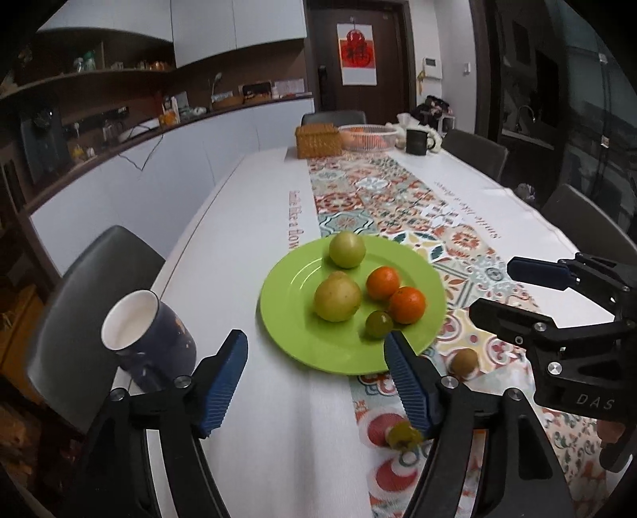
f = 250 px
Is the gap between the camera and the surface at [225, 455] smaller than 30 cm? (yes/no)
yes

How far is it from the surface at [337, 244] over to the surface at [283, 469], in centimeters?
26.0

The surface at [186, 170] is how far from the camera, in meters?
1.317

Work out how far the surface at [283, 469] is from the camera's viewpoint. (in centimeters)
15.5

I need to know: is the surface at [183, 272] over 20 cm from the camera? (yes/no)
yes

